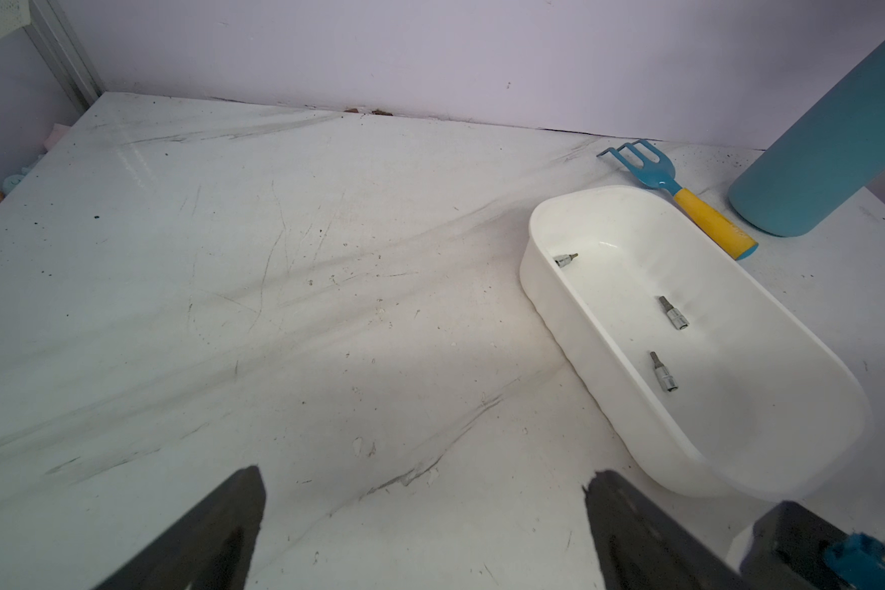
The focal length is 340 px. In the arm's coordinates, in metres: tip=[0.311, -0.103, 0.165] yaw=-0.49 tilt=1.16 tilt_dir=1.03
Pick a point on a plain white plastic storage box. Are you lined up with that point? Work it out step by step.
Plain white plastic storage box: at (761, 423)
Where the gripper would land if lowered vertically: (401, 546)
Offset right in the image ≈ 0.287 m
Offset up in the image ≈ 0.078 m
Image right, in the arm's axes = (cos(yaw), sin(yaw)) = (cos(-0.49), sin(-0.49)) = (0.882, -0.471)
Image up, in the arm's axes = (-sin(yaw), cos(yaw)) = (0.471, 0.882)
Move = offset right × image right + offset up × image up = 0.287 × (0.882, -0.471) + 0.078 × (0.471, 0.882) = (0.290, -0.066) m
Goal = tip + move = (0.311, -0.103) + (0.290, -0.066) = (0.601, -0.169) m
Length of the move = √(0.290² + (-0.066)²) = 0.297 m
Lined up (within 0.02 m)? 0.297 ≥ 0.02, so no
